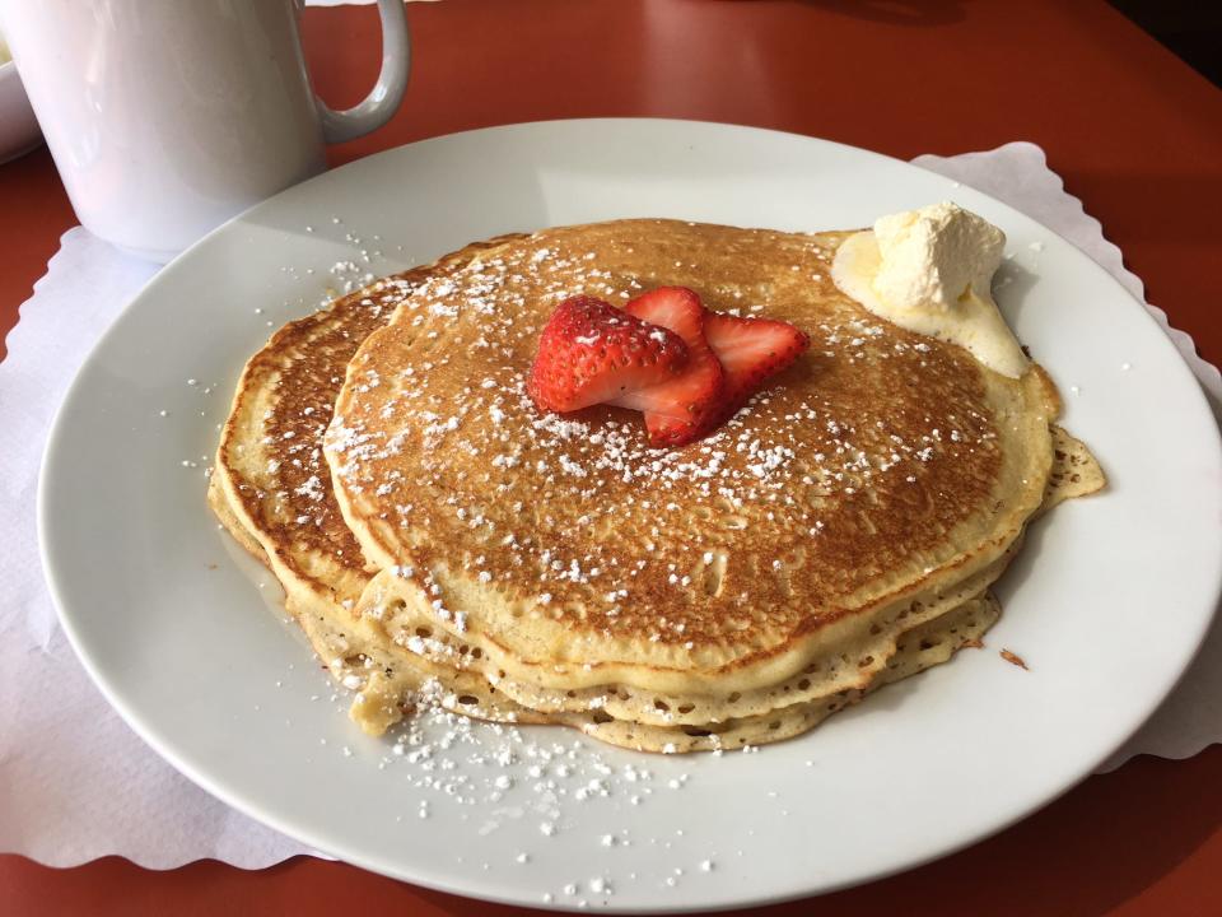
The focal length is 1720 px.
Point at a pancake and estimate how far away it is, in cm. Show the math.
Location: (695, 520)
Edges: (332, 475), (1090, 488)
Apparent span = sqrt((1090 - 332)^2 + (488 - 475)^2) = 758 px
Actual span ≈ 16.7 cm
Depth = focal length * actual span / apparent span = 1720 * 16.7 / 758 = 37.9 cm
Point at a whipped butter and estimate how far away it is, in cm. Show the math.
Location: (933, 279)
Edges: (854, 233), (1027, 361)
Apparent span = sqrt((1027 - 854)^2 + (361 - 233)^2) = 215 px
Actual span ≈ 5.3 cm
Depth = focal length * actual span / apparent span = 1720 * 5.3 / 215 = 42.4 cm
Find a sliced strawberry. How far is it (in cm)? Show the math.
Location: (600, 355)
Edges: (531, 367), (684, 343)
Apparent span = sqrt((684 - 531)^2 + (367 - 343)^2) = 155 px
Actual span ≈ 3.5 cm
Depth = focal length * actual span / apparent span = 1720 * 3.5 / 155 = 38.8 cm
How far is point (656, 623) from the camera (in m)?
0.36
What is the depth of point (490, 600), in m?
0.36
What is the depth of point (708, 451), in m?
0.39
